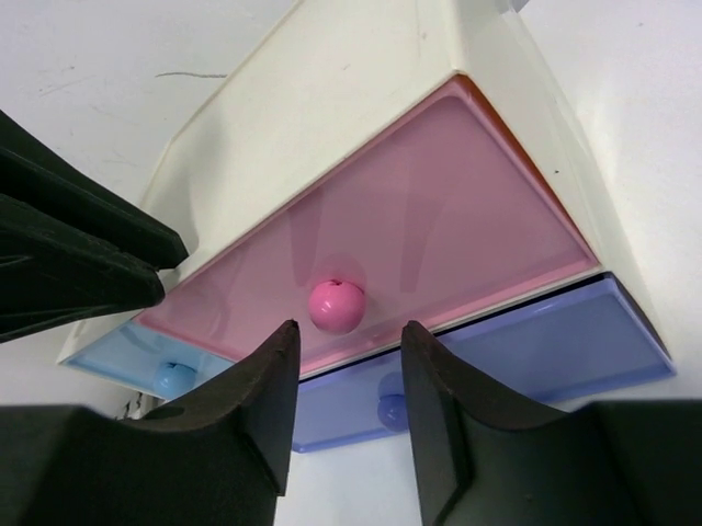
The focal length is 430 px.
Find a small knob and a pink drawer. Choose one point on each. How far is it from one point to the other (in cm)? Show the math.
Small knob: at (337, 301), depth ≈ 13.5 cm
Pink drawer: at (440, 219), depth ≈ 11.2 cm
Difference in the image plane ≈ 3.6 cm
Depth difference = 13.5 − 11.2 = 2.3 cm
Straight-line distance = √(difference in the image plane² + depth difference²) = √(3.6² + 2.3²) = 4.3 cm
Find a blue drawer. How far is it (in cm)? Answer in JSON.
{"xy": [578, 342], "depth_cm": 14.9}
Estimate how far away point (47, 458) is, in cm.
3.2
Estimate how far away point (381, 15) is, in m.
0.126
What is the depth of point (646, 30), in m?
0.264
